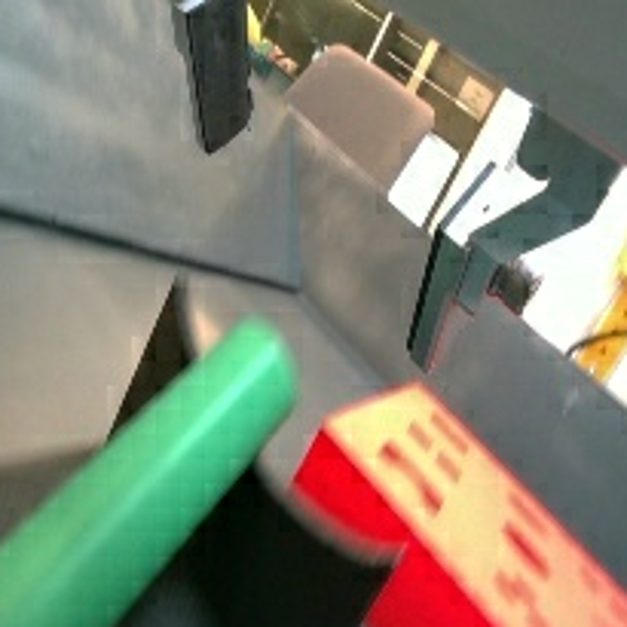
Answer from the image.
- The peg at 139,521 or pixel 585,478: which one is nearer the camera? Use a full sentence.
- The peg at 139,521 and pixel 585,478 differ in depth, and the closer of them is the peg at 139,521.
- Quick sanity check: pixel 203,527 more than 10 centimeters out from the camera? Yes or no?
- Yes
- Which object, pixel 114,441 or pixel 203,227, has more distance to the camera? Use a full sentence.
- Of pixel 114,441 and pixel 203,227, the more distant from the viewpoint is pixel 203,227.
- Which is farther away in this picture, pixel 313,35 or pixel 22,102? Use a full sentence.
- Checking pixel 313,35 against pixel 22,102, the farther from the camera turns out to be pixel 313,35.
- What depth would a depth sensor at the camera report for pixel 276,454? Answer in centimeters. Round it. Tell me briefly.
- The scene depth at pixel 276,454 is 32 centimeters.
